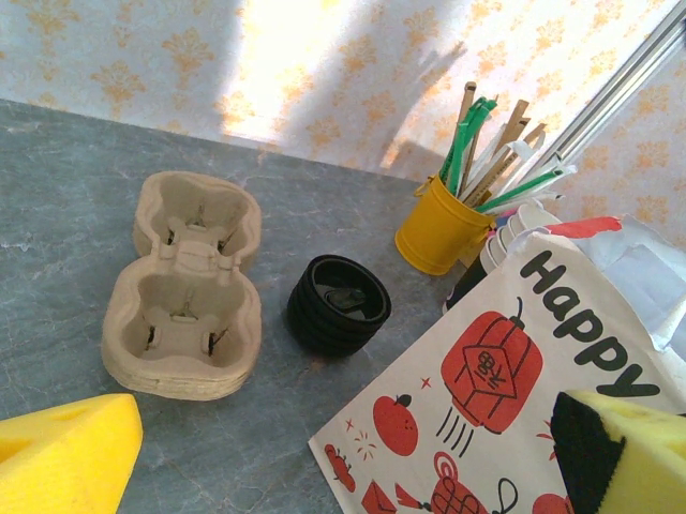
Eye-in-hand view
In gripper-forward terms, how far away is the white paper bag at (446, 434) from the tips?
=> Approx. 9.8 centimetres
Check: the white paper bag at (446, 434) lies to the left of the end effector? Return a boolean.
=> False
